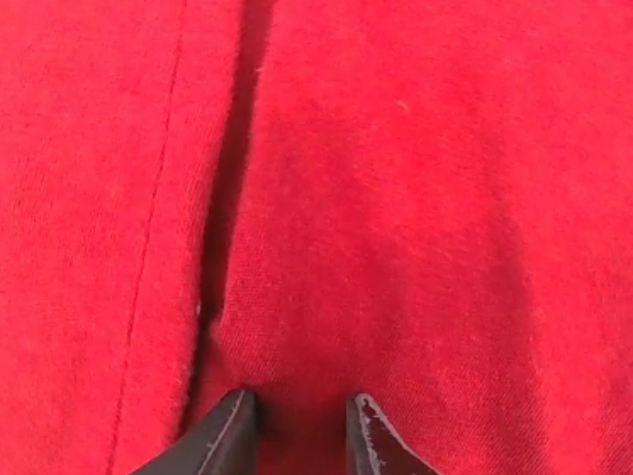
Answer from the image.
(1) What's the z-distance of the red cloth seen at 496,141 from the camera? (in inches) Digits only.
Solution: 5.5
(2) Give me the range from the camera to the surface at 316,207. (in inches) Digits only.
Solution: 5.6
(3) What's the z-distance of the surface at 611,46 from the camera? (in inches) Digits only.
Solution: 5.5
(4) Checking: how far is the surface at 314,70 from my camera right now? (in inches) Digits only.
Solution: 5.6
